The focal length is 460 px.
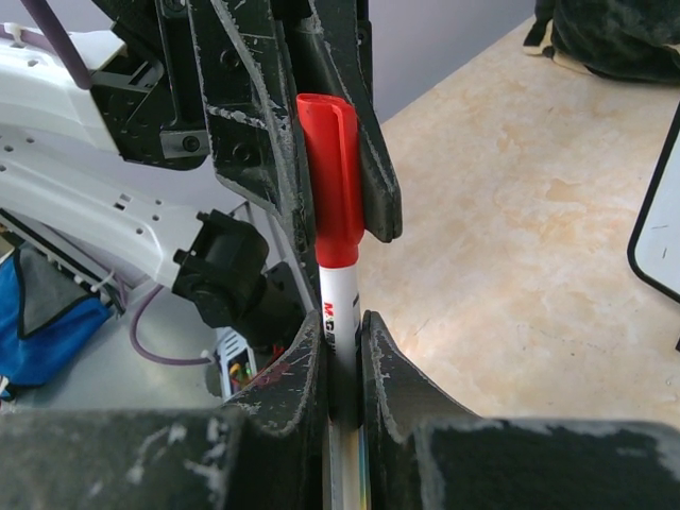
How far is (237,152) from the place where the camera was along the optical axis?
0.495 feet

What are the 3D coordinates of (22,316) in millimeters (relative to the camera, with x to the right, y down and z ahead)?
(-514, 99, 765)

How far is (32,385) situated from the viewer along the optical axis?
0.708 m

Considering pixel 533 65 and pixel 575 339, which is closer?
pixel 575 339

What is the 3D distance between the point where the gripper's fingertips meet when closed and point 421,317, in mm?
288

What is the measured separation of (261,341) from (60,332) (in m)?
0.432

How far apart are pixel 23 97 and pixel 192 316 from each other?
38.6cm

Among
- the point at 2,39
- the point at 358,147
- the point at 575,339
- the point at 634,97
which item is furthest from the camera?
the point at 634,97

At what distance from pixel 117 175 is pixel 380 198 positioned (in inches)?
26.15

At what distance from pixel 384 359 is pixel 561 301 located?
12.11 inches

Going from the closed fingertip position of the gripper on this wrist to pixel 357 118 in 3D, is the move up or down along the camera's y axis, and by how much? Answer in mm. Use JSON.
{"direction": "up", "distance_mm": 53}

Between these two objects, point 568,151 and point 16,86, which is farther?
point 568,151

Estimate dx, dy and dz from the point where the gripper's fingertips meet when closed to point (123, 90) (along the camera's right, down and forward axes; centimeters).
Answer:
(-12.3, -11.2, 11.1)

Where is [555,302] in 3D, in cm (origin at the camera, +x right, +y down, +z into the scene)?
(17.4, 3.8, 36.2)

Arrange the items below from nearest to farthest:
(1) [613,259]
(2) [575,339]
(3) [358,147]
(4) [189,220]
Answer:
(3) [358,147], (2) [575,339], (1) [613,259], (4) [189,220]

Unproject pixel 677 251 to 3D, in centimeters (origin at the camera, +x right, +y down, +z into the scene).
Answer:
(22.0, -0.2, 28.6)

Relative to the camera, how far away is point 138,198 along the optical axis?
1.338ft

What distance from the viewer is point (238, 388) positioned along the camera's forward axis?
19.29 inches

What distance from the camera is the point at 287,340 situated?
0.487 meters

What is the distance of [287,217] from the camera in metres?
0.105

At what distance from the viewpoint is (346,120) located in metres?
0.101

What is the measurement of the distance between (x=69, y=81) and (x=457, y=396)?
0.338 m

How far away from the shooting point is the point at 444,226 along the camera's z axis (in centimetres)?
48.5

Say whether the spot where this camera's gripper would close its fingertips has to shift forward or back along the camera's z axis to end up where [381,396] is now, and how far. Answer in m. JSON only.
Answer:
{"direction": "back", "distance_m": 0.067}

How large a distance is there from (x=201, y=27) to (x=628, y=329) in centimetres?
33.0

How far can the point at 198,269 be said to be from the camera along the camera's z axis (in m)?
0.401

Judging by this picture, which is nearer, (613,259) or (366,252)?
(613,259)
